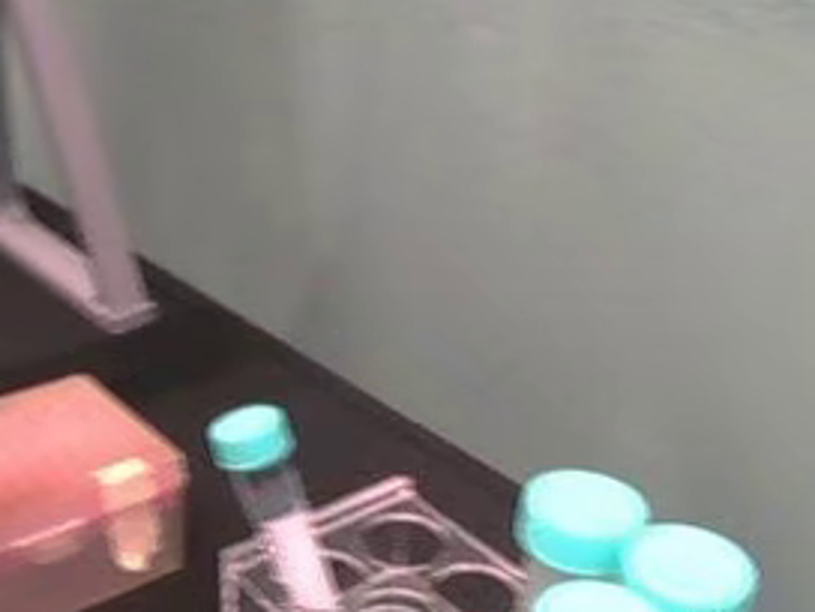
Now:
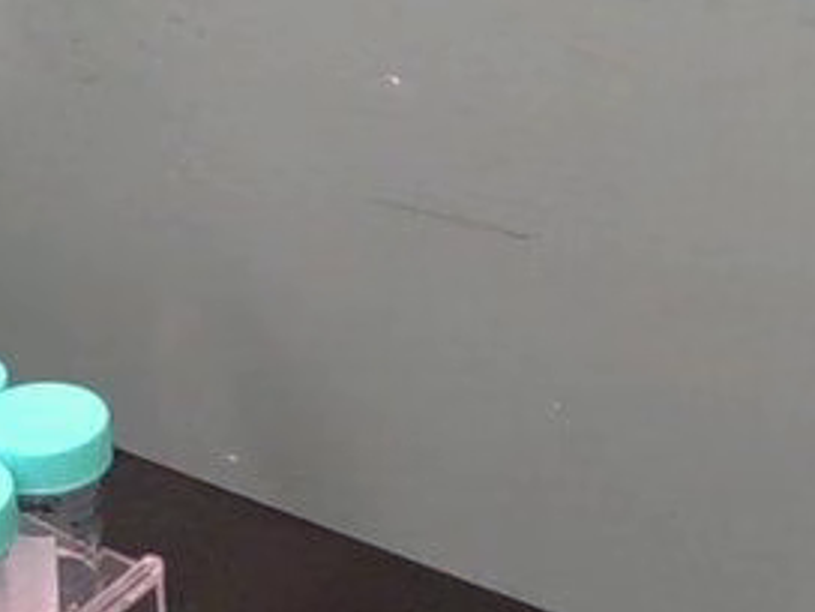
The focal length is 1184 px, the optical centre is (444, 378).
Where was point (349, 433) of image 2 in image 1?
[808, 558]
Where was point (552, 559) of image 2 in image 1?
out of view
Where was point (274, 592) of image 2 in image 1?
out of view
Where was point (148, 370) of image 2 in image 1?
[607, 455]
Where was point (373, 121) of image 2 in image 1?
out of view
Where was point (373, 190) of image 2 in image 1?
out of view
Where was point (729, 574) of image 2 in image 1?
out of view
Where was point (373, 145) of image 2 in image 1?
out of view
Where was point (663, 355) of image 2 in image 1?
out of view
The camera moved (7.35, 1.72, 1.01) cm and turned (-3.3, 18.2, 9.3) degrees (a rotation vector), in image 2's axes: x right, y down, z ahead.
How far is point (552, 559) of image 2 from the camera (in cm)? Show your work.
Same point in image 1: out of view, so can't triangulate
Estimated depth ≈ 91.9 cm
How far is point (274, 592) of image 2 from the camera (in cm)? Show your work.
Same point in image 1: out of view, so can't triangulate
Estimated depth ≈ 43.8 cm
